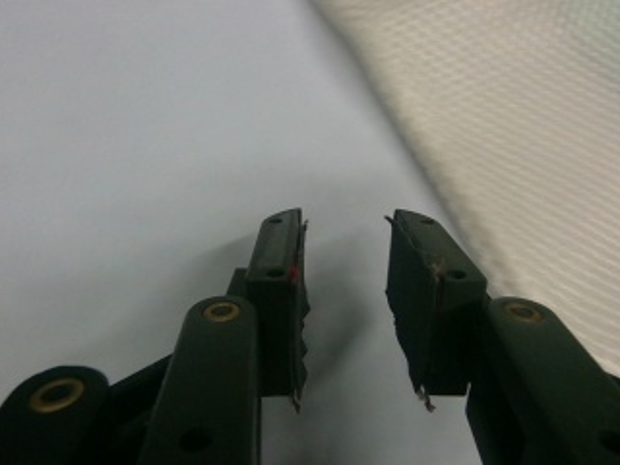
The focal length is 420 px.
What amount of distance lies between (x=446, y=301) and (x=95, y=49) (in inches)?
5.98

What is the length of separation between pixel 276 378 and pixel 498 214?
0.091m

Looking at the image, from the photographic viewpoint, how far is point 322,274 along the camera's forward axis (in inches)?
4.84

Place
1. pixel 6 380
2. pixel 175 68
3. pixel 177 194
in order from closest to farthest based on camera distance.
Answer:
pixel 6 380 < pixel 177 194 < pixel 175 68

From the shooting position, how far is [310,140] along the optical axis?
0.465 feet

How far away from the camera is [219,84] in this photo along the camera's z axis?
0.490 feet

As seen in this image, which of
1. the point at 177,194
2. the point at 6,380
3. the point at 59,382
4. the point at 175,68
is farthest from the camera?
the point at 175,68

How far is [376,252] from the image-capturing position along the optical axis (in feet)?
0.415

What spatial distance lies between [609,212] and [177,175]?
0.140 metres

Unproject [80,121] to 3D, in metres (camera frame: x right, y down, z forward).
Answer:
(-0.077, -0.037, 0.139)

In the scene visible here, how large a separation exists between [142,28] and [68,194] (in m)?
0.073

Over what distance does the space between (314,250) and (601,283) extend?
0.087 m

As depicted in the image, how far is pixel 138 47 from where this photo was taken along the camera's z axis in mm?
154

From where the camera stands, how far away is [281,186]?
134mm

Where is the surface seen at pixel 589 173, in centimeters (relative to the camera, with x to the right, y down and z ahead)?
(9.4, -2.0, 14.1)

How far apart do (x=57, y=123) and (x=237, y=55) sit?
0.066m

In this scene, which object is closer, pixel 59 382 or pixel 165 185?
pixel 59 382

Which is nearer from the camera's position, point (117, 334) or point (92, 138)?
point (117, 334)

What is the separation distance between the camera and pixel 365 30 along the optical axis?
5.92 inches

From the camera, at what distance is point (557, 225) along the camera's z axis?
13.2 cm

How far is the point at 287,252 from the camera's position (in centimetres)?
8.2

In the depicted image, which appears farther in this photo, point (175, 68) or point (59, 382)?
point (175, 68)

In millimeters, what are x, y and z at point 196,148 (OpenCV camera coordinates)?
(-37, -28, 138)
